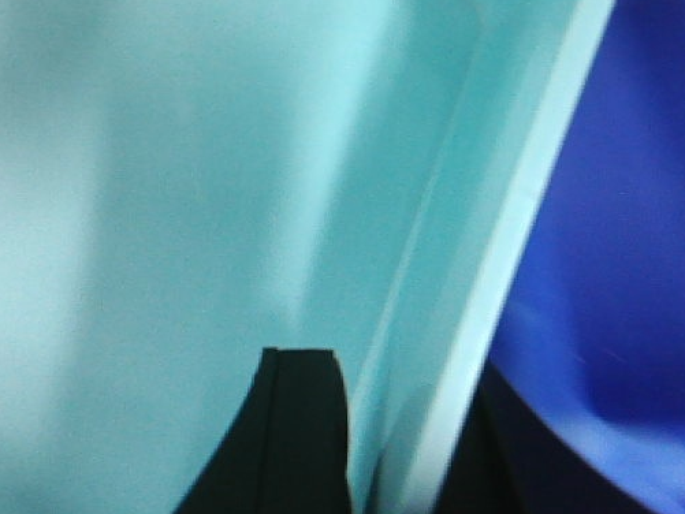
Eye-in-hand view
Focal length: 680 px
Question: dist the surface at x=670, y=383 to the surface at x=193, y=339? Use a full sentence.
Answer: The estimated distance from the surface at x=193, y=339 to the surface at x=670, y=383 is 29.2 cm.

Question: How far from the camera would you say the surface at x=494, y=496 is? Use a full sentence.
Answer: The camera sees the surface at x=494, y=496 at a depth of 7.9 cm.

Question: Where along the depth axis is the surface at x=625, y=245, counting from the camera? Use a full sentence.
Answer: The image puts the surface at x=625, y=245 at a depth of 40.7 cm.

